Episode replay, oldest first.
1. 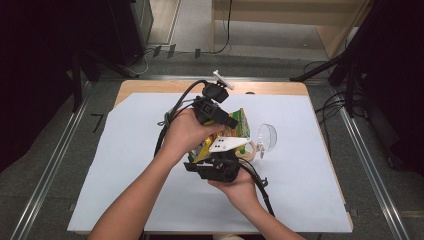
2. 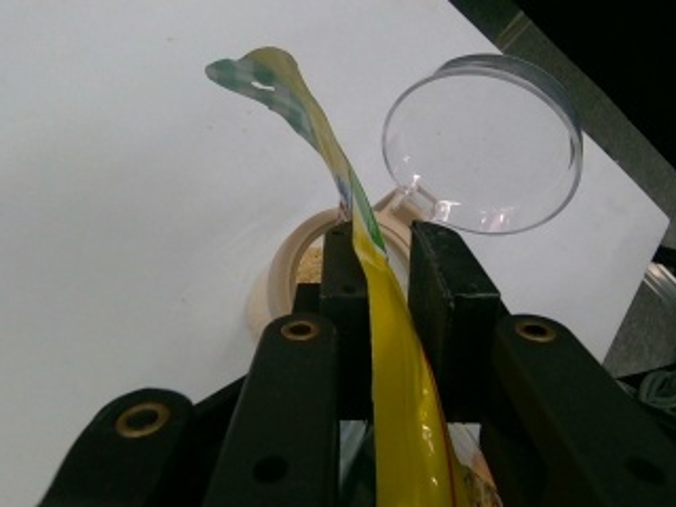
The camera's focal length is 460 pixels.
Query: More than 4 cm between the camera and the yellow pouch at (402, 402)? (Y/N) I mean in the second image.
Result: Y
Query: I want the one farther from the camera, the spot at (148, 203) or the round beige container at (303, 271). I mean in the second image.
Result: the spot at (148, 203)
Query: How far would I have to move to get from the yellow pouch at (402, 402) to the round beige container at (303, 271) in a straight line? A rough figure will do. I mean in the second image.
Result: around 14 cm
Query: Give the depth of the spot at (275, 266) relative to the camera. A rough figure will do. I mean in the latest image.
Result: around 21 cm
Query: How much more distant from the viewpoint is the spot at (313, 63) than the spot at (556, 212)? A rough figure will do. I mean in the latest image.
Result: around 17 cm
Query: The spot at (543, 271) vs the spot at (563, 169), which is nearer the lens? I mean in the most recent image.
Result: the spot at (563, 169)
